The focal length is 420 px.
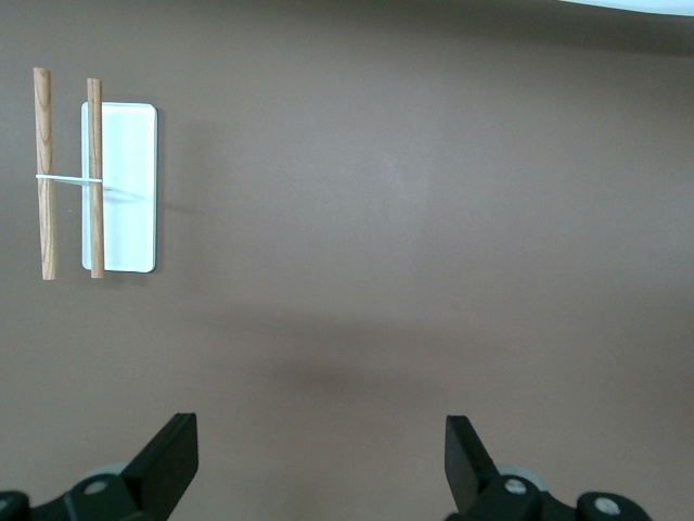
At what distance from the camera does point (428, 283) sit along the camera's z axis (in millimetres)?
598

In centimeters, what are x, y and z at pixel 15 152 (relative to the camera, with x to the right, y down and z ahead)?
(-48.2, -16.2, 60.0)

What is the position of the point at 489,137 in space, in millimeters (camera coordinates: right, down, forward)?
(193, -177, 580)

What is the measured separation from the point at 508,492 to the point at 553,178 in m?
0.566

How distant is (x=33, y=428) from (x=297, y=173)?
1.826 ft

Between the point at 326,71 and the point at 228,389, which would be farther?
the point at 228,389

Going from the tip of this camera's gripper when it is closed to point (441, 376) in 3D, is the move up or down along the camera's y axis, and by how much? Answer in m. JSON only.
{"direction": "down", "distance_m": 0.098}

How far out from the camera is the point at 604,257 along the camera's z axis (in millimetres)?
588

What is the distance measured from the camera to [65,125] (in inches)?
23.46

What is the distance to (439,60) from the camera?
573 millimetres

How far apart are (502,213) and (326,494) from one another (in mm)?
486

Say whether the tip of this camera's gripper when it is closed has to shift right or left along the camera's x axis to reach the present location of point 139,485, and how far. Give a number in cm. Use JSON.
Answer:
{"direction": "left", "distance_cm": 4.7}

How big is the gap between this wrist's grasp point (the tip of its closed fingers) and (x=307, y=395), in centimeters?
47.3

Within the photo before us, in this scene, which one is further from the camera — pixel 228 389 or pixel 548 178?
pixel 228 389

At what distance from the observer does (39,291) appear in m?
0.616

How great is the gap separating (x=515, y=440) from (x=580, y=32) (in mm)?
578

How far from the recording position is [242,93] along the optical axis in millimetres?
585

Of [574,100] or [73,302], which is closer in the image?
[574,100]

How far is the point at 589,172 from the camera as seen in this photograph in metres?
0.579

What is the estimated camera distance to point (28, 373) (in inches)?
24.68

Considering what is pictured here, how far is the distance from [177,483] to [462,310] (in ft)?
1.686

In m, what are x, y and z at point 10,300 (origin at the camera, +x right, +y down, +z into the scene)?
(-0.505, 0.052, 0.618)

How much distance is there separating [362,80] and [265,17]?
160 millimetres

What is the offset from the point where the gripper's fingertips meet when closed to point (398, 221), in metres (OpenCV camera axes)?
(0.078, -0.123, 0.429)

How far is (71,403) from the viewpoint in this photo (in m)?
0.628
